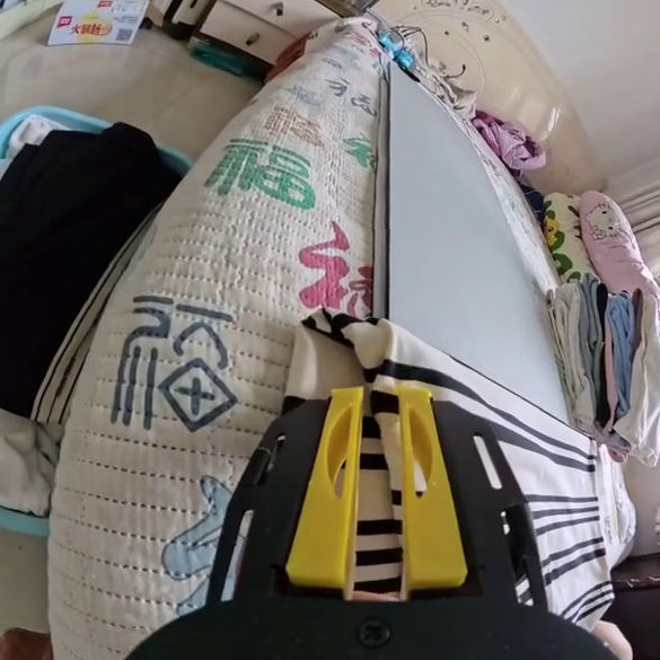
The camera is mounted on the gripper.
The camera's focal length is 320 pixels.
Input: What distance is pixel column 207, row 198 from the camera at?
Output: 282 millimeters
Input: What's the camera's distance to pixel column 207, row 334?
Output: 212 millimeters
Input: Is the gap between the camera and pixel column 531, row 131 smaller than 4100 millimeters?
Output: yes
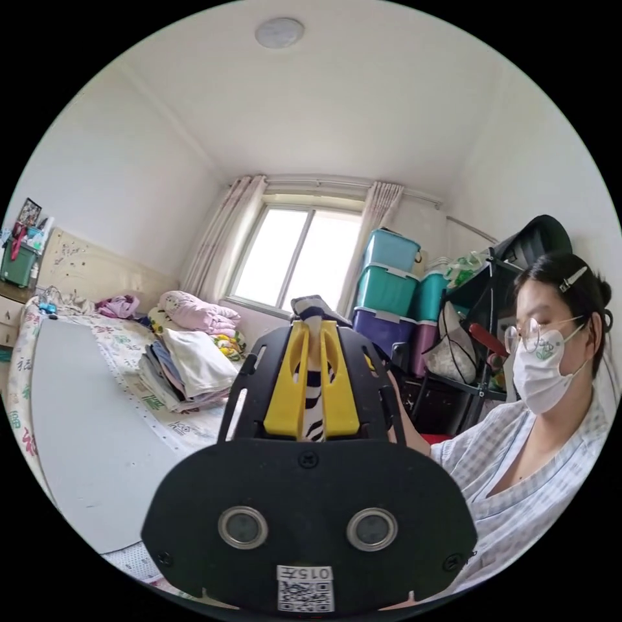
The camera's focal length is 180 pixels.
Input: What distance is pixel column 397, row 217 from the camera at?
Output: 2267 millimeters
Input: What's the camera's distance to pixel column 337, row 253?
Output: 2636 millimeters
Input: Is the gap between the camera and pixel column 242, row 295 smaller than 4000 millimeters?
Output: yes
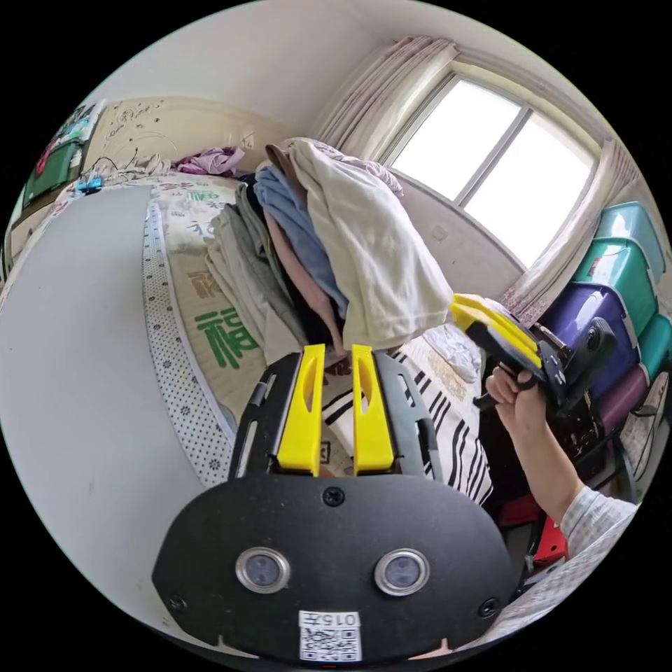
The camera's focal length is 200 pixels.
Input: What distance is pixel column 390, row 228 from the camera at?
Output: 309 millimeters
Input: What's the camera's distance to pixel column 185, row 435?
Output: 188 millimeters
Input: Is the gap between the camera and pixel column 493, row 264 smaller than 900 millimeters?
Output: no
